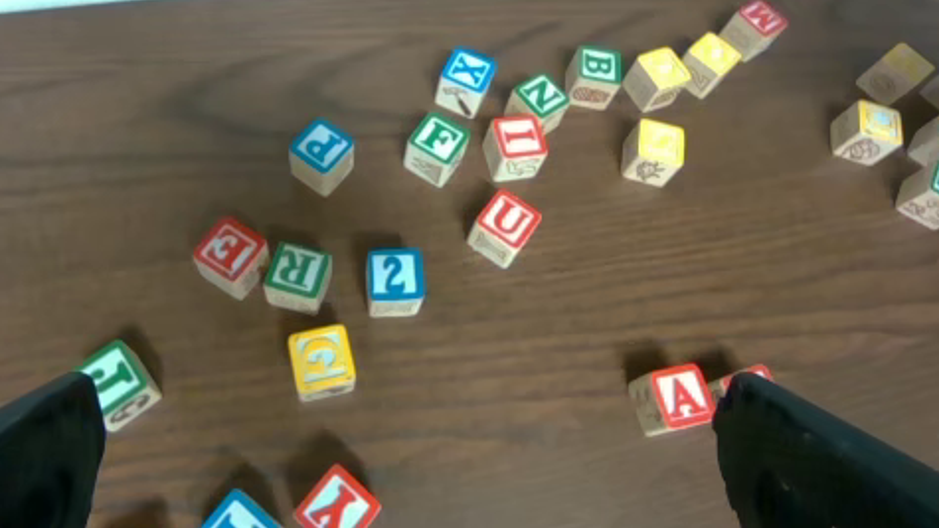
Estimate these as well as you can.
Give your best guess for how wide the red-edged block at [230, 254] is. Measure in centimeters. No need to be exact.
4cm

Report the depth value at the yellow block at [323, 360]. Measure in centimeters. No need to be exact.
33cm

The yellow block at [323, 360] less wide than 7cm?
Yes

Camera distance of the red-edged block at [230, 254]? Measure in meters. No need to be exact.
0.35m

